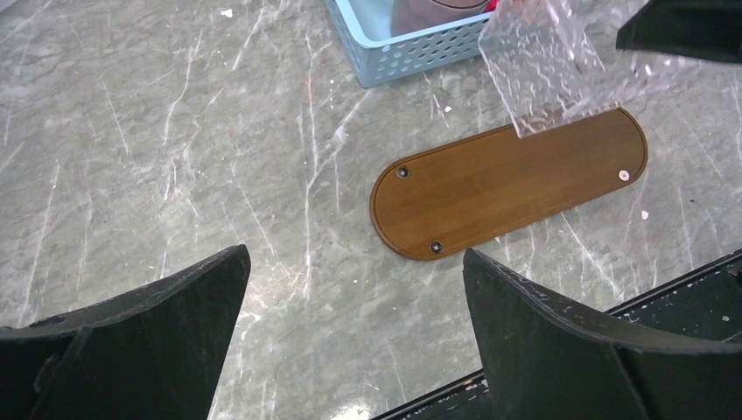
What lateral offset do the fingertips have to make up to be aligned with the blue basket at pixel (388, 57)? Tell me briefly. Maybe 0.8 inches to the right.
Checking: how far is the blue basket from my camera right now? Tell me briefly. Estimated at 13.8 inches.
